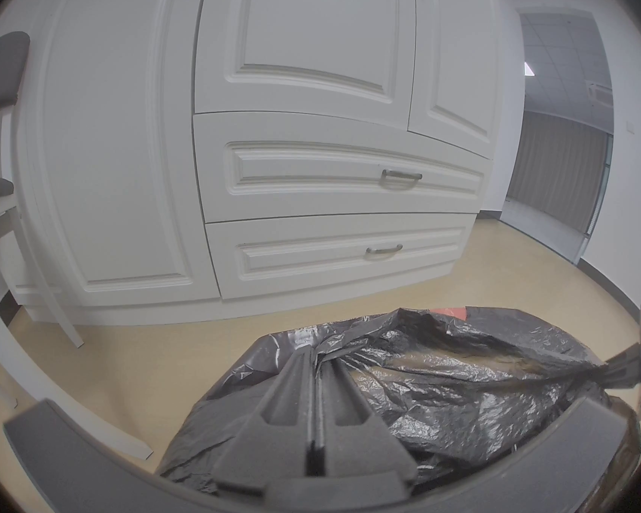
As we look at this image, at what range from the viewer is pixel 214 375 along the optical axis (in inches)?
12.91

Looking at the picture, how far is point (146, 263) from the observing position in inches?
12.01

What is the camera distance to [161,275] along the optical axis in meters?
0.33

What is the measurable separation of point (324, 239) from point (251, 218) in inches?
6.24

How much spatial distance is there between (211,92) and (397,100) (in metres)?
0.33

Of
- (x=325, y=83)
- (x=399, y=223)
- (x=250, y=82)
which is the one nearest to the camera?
(x=250, y=82)

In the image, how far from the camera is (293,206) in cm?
35.2

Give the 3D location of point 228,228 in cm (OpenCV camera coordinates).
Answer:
(-16.9, -5.0, 33.2)

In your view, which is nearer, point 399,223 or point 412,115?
point 412,115

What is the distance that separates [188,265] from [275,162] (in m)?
0.26

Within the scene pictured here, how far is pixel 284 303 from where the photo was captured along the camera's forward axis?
0.48 metres

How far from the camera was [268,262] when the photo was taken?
1.302ft

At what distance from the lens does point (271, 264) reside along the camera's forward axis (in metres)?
0.40

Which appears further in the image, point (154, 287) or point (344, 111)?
point (154, 287)

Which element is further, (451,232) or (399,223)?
(451,232)

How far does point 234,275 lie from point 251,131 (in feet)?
0.91

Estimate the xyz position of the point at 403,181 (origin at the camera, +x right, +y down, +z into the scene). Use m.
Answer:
(0.185, -0.165, 0.395)

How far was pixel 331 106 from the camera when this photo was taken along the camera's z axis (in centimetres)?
27.7

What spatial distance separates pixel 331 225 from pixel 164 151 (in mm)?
334

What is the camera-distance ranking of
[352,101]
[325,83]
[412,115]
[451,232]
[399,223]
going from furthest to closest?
1. [451,232]
2. [399,223]
3. [412,115]
4. [352,101]
5. [325,83]

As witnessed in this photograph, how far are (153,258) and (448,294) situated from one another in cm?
82.9

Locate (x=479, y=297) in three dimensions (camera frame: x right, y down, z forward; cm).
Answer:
(57.7, 15.3, 58.4)

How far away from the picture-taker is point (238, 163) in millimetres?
281
